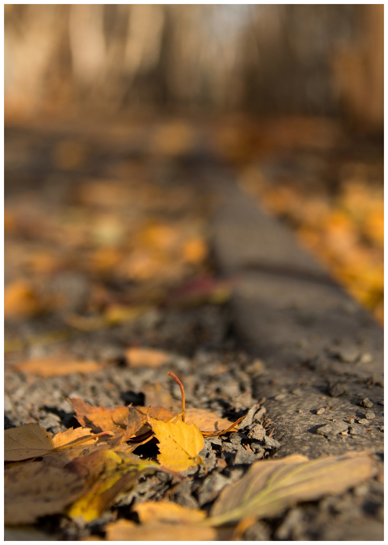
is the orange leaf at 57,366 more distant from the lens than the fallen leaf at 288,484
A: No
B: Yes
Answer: B: Yes
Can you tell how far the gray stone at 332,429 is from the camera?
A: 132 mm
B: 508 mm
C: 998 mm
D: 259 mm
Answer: D: 259 mm
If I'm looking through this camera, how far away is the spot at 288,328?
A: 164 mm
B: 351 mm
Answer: B: 351 mm
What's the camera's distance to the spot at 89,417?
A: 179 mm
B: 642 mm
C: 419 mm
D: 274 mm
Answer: D: 274 mm
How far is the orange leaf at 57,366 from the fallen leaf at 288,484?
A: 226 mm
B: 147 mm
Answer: B: 147 mm
